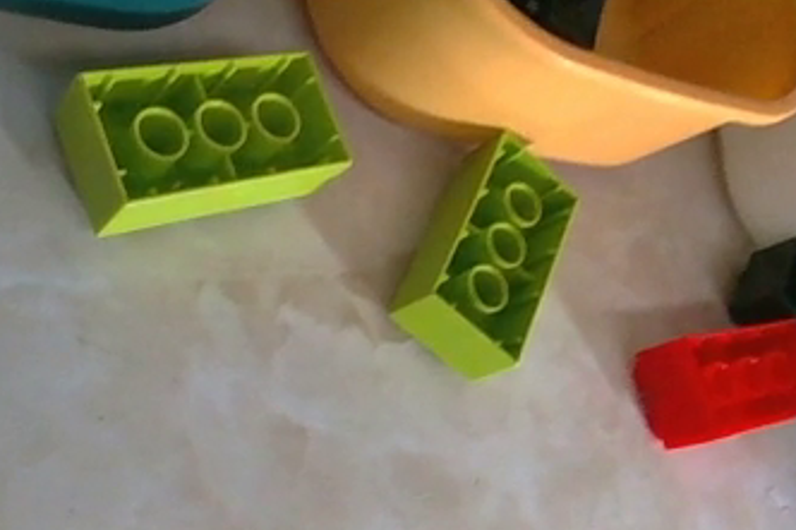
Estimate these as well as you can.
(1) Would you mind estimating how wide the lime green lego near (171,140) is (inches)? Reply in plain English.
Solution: Roughly 1.4 inches.
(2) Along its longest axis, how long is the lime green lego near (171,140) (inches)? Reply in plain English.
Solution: I'd guess 2.6 inches.
